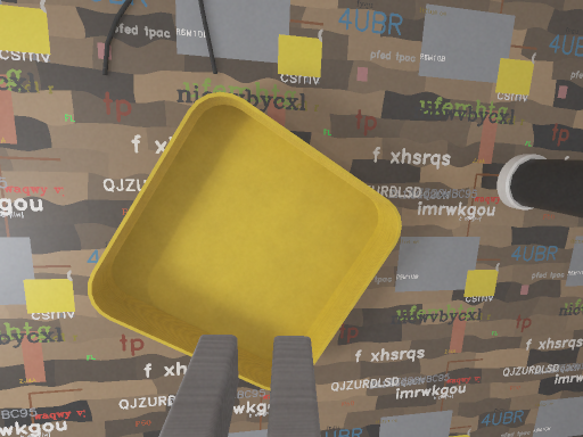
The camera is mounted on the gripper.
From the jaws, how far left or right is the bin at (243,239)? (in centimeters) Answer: 5.6 cm to the left
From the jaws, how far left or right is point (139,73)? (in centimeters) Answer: 17.9 cm to the left
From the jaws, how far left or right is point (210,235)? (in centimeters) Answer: 10.2 cm to the left
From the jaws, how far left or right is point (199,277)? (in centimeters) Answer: 12.0 cm to the left
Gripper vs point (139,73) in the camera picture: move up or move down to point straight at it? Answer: Up
